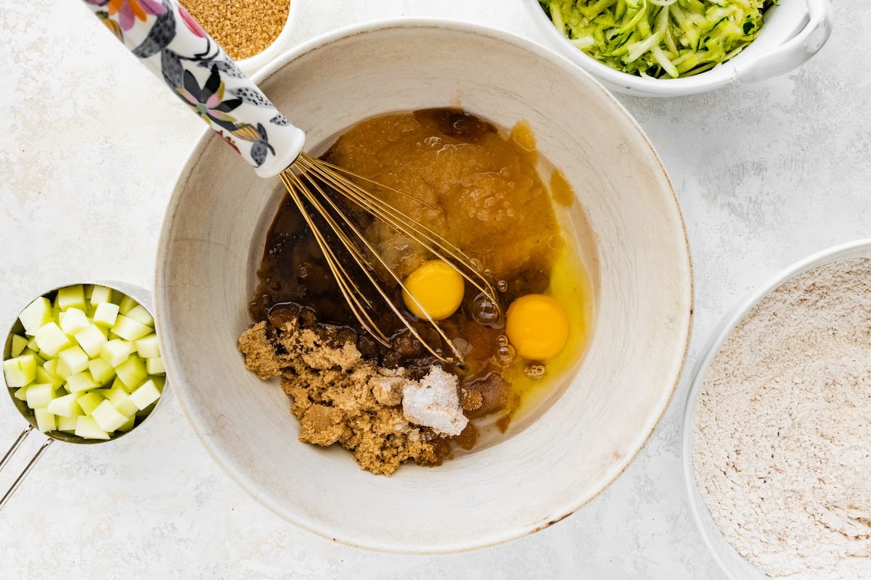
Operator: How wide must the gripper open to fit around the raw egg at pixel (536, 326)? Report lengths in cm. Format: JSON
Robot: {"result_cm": 3.9}
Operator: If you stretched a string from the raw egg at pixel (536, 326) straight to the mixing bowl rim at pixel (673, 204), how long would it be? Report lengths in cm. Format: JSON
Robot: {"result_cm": 10.7}
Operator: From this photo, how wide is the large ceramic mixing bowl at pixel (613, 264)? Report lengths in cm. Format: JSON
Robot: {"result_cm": 28.5}
